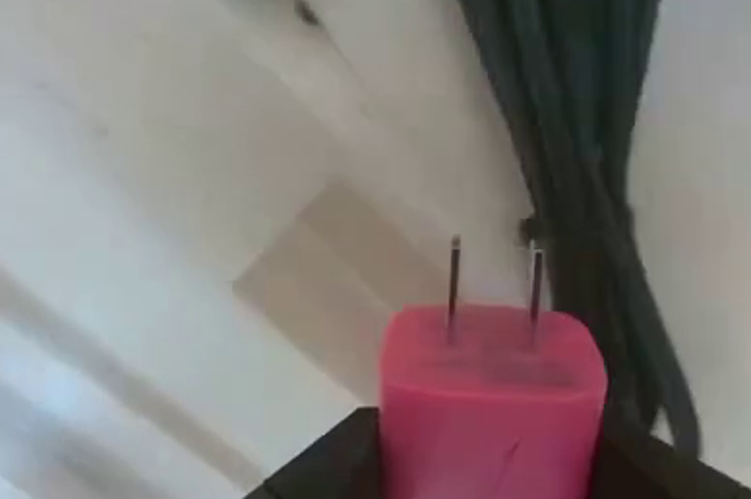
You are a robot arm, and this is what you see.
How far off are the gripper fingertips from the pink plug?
0.9 inches.
